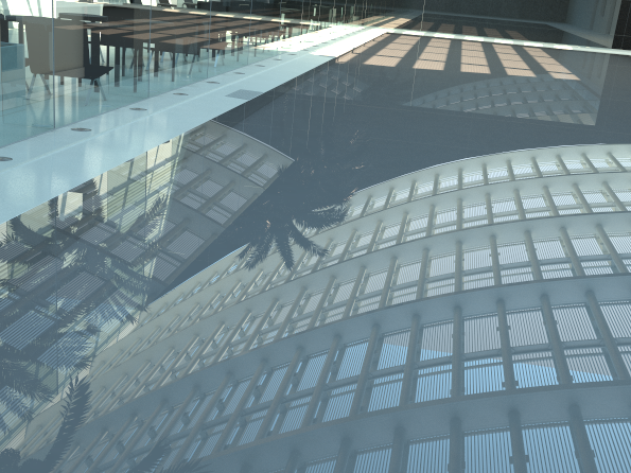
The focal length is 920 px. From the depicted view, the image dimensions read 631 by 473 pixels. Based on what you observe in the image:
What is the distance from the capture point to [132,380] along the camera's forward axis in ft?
11.9

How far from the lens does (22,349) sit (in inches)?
150

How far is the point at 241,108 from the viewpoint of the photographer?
11.7m

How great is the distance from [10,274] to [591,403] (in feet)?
9.59

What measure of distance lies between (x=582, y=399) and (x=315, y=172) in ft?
15.2

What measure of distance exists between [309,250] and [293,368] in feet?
6.19

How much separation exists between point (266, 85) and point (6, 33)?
7.05 m

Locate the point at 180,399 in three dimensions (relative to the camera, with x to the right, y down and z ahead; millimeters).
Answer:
(-519, 624, 3499)

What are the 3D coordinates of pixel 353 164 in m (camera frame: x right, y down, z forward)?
(0.35, -0.64, 8.71)

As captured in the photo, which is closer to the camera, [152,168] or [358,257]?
[358,257]

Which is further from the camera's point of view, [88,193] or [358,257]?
[88,193]

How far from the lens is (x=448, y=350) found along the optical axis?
14.1 feet

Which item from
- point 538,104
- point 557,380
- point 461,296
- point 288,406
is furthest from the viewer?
point 538,104

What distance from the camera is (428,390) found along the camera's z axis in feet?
12.5

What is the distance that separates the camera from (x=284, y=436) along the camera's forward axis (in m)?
3.28

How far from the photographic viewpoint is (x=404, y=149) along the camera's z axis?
9863 mm

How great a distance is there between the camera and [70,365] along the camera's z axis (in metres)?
3.71

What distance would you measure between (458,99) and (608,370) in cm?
1122

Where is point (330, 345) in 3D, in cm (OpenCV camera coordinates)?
(7, 50, 422)

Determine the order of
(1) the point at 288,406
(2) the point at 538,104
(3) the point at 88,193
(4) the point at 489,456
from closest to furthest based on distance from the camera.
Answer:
(4) the point at 489,456
(1) the point at 288,406
(3) the point at 88,193
(2) the point at 538,104

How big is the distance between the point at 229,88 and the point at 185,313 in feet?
30.9

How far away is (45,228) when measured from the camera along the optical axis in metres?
5.66
